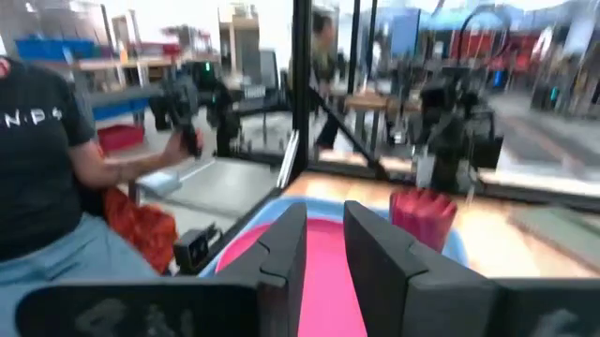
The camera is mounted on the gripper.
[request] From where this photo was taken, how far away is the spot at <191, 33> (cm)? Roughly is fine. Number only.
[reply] 386
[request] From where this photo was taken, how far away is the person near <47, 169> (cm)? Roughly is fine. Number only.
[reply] 59
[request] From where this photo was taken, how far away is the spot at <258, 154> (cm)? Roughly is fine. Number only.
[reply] 93
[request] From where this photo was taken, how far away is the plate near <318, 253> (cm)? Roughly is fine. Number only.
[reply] 48
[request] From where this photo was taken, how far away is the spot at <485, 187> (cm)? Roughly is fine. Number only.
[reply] 72
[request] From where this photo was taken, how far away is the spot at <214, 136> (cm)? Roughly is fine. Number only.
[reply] 92
